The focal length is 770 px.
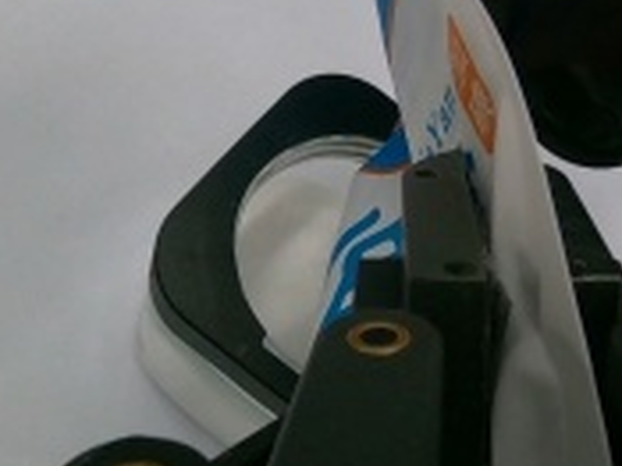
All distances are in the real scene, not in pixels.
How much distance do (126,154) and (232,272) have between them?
4.15 inches

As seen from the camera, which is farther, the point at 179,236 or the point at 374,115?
the point at 374,115

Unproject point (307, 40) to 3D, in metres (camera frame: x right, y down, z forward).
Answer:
(-0.001, -0.071, 0.285)

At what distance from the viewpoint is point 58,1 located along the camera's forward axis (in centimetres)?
26.5

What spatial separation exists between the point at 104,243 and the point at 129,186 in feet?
0.07

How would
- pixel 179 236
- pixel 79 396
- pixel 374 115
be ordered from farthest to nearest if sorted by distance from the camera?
pixel 79 396 → pixel 374 115 → pixel 179 236

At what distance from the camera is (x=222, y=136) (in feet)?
0.86

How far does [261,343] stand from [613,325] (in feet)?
0.28

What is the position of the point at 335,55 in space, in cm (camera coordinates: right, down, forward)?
(1.0, -6.6, 28.6)

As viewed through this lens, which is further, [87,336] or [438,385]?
[87,336]

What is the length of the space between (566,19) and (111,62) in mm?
158

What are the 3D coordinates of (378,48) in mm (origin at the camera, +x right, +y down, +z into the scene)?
(26, -71, 292)

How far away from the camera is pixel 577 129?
175mm

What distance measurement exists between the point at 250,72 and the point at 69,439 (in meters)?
0.13

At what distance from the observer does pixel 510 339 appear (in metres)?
0.09

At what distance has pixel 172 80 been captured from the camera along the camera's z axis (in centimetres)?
26.5

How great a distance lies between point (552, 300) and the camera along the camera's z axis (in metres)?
0.08

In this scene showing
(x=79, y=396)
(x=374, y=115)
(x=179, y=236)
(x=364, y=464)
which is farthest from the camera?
(x=79, y=396)

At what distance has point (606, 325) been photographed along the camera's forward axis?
3.26 inches

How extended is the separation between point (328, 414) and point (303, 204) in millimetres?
138

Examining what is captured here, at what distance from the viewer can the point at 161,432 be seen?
0.23m

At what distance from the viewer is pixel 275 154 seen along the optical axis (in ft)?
0.57
